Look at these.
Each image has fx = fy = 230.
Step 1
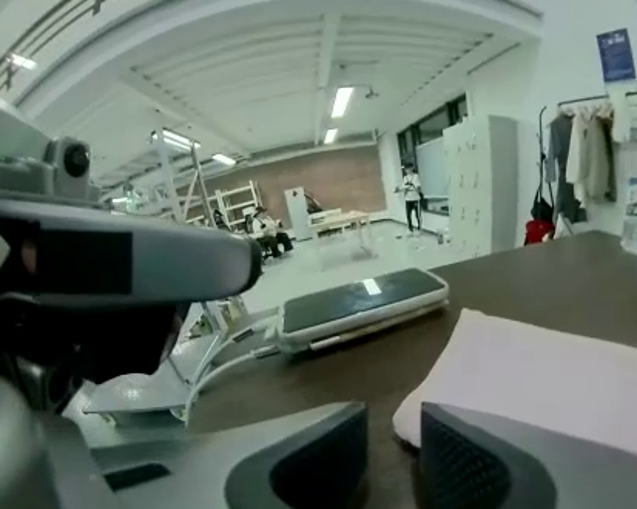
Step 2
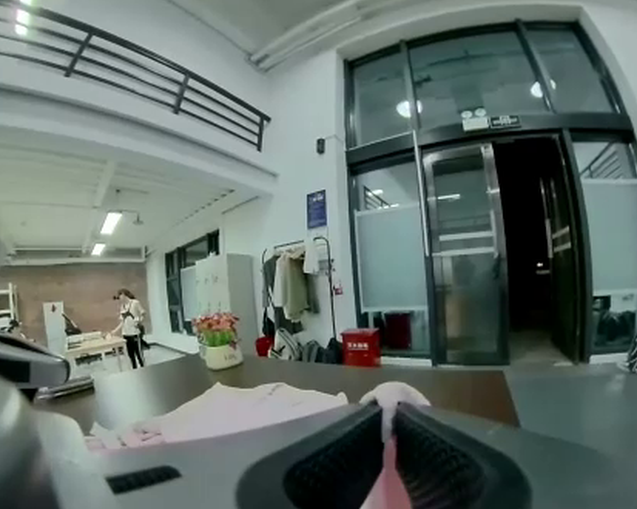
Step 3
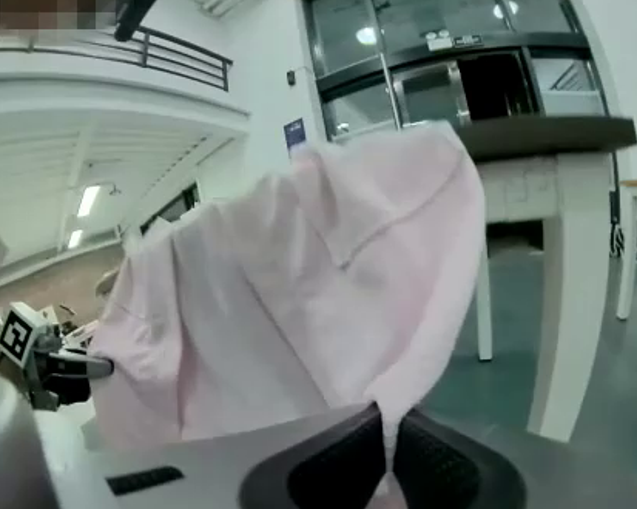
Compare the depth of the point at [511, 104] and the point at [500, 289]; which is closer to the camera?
point at [500, 289]
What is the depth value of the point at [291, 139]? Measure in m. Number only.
2.99
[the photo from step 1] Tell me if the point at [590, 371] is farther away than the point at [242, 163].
No
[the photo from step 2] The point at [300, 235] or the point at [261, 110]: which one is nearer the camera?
point at [300, 235]
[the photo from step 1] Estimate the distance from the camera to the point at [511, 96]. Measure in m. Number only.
1.84
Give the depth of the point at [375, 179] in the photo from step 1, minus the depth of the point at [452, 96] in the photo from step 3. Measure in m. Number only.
4.14
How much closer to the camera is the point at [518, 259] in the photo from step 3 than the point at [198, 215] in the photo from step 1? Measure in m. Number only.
4.48
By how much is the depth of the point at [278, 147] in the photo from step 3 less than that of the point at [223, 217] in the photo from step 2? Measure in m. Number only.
1.09
